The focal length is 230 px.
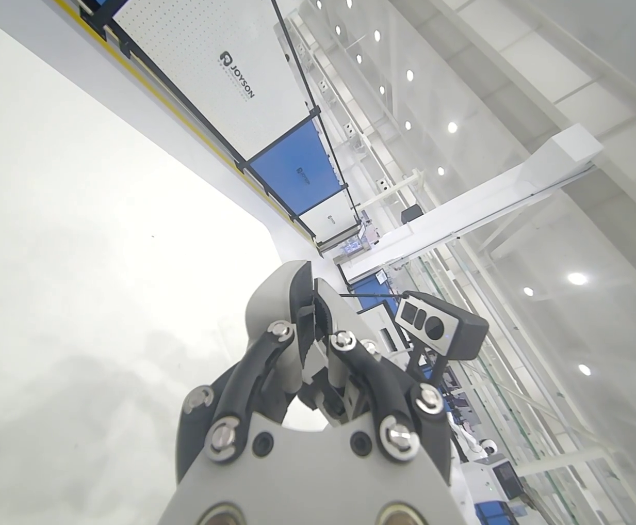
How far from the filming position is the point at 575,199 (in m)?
2.544

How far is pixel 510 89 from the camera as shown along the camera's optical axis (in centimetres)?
269.0

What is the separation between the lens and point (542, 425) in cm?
394.1

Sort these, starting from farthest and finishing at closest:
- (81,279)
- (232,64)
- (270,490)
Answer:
1. (232,64)
2. (81,279)
3. (270,490)

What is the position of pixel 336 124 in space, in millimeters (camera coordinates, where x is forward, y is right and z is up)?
(4572, 336, 2718)

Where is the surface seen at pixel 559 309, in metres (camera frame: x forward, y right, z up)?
(3.305, 3.267, -0.643)

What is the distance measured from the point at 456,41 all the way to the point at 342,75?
7.723 feet

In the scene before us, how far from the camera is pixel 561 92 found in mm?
2323

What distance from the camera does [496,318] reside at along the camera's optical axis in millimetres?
4164

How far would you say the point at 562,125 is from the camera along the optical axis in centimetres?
235.3

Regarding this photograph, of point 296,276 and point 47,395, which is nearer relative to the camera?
point 296,276

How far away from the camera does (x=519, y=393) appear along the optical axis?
164.32 inches

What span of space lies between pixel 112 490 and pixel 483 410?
5728 millimetres

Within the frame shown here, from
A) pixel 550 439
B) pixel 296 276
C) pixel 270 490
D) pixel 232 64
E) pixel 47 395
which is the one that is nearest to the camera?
pixel 270 490

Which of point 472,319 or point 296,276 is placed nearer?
point 296,276

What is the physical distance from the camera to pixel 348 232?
3850 millimetres

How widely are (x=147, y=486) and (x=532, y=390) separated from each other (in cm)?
574.0

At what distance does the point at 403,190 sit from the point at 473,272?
76.15 inches

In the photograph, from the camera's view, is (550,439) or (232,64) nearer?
(232,64)

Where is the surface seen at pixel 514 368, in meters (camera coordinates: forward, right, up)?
(4.221, 3.435, -1.866)

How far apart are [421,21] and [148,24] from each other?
3.772 m

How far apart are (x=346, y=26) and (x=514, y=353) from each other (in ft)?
22.216

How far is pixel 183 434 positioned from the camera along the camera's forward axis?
2.41 inches
